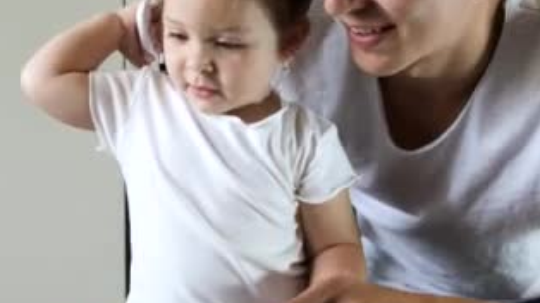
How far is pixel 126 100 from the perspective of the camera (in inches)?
51.3

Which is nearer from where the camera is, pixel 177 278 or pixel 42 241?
pixel 177 278

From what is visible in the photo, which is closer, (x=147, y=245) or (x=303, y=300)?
(x=303, y=300)

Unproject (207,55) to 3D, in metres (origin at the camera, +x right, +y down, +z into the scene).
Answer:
(-0.07, -0.11, 1.16)

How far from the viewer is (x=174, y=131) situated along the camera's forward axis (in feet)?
4.17

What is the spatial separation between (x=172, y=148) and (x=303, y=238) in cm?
20

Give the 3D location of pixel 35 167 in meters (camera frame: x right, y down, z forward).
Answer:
(-0.48, 0.03, 2.06)

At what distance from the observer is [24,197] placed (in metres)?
2.06

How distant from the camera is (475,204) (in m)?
1.27

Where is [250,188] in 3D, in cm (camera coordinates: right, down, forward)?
(-2, 4, 123)

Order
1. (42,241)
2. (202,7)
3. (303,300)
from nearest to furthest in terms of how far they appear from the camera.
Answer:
(303,300), (202,7), (42,241)

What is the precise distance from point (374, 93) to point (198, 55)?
23 cm

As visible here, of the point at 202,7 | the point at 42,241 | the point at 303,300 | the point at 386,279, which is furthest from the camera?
the point at 42,241

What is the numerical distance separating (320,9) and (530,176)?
321mm

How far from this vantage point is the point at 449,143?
48.7 inches

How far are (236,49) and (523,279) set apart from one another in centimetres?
48

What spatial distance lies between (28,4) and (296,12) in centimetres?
99

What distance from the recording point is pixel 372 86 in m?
1.26

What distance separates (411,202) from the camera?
129 cm

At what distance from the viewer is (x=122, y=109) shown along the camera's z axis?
130 centimetres

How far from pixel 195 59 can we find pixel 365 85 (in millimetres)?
227

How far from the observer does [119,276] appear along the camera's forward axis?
6.84 ft

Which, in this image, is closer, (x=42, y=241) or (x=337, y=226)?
(x=337, y=226)
